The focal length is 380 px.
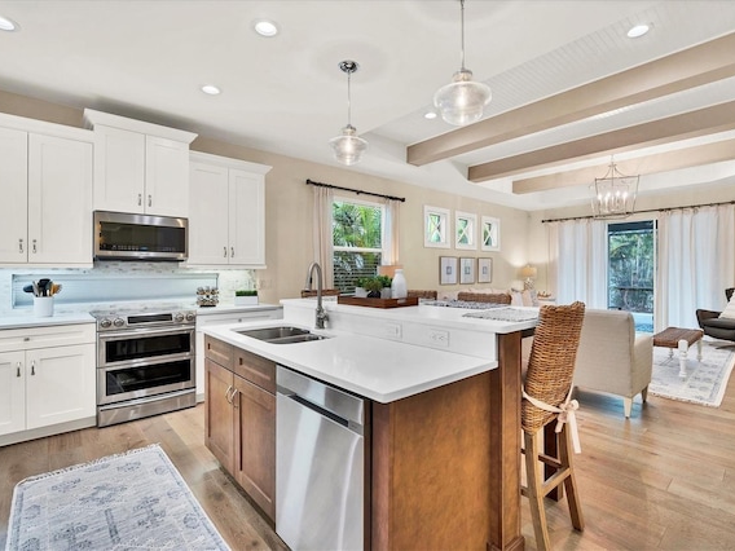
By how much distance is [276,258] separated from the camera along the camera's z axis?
4.83m

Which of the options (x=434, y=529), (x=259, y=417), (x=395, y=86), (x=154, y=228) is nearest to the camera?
(x=434, y=529)

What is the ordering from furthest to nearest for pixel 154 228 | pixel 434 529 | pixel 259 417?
pixel 154 228, pixel 259 417, pixel 434 529

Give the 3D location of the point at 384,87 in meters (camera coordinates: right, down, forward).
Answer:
(0.15, -1.53, 3.10)

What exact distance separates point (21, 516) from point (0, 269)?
2.16m

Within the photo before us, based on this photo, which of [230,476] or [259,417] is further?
[230,476]

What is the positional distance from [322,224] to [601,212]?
393 centimetres

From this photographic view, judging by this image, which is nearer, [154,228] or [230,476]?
[230,476]

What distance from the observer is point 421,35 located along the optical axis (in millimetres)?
2424

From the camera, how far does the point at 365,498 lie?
1.38m

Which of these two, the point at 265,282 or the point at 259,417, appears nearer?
the point at 259,417

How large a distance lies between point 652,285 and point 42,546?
924 centimetres

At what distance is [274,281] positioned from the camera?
482 cm

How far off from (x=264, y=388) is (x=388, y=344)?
0.69 m

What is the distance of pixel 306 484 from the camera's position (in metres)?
1.66

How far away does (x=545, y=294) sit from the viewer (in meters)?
8.58

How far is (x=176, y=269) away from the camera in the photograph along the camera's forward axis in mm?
4160

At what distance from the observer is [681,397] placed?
3.84 m

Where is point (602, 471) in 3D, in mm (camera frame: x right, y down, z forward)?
(1569, 1308, 2500)

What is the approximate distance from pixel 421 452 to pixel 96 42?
3147 mm

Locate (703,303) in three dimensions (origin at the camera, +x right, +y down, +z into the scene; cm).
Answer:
(608, 50, 672)

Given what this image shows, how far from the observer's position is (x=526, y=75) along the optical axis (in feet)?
11.4

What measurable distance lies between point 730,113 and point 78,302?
6851 mm
